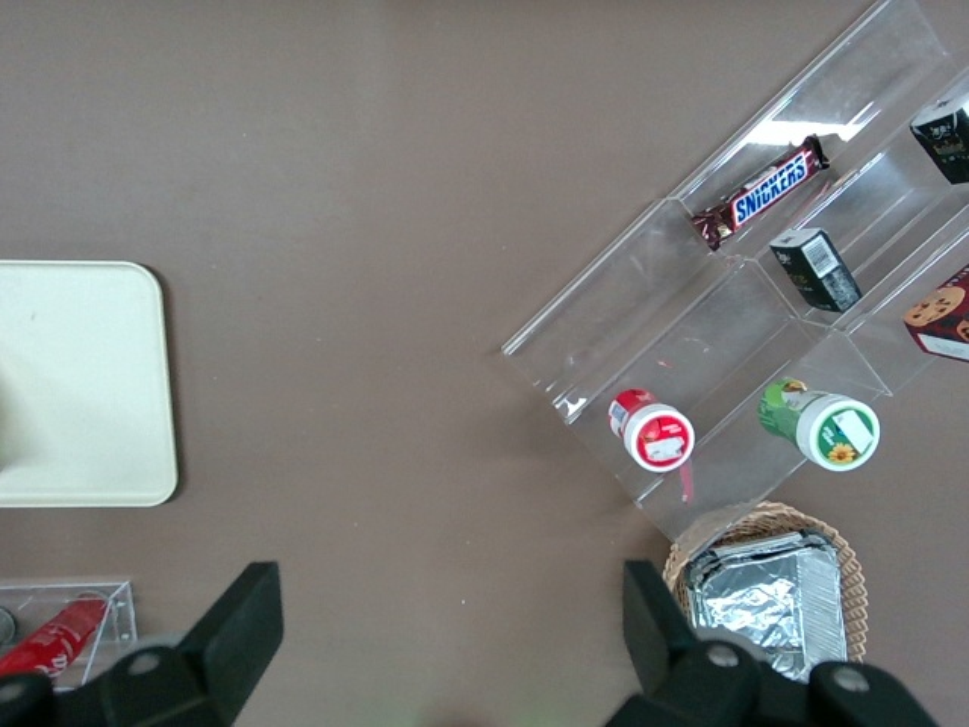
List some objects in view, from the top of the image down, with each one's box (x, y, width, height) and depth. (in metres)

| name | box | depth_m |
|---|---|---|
| chocolate bar | [692, 135, 136, 115] | 0.546 |
| small black box | [771, 229, 91, 83] | 0.474 |
| green and white container | [759, 379, 121, 92] | 0.417 |
| red and white container | [609, 389, 86, 84] | 0.436 |
| silver foil package | [684, 530, 162, 152] | 0.596 |

